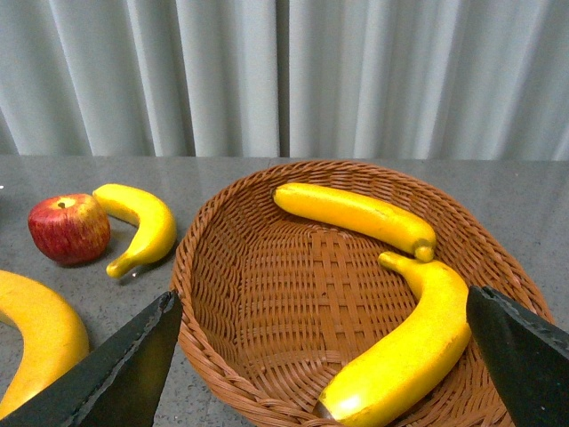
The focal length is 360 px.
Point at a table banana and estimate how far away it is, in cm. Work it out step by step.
Location: (376, 218)
Edges: (279, 186), (435, 242)
Span in pixels = √((435 − 279)² + (242 − 186)²) = 166 px
True span ≈ 17.5 cm
Depth = focal length × true span / span in pixels = 360 × 17.5 / 166 = 38.0 cm
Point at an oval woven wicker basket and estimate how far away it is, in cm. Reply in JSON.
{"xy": [287, 295], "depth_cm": 31.2}
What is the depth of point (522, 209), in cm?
47.4
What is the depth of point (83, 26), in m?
0.545
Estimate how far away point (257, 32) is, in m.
0.538
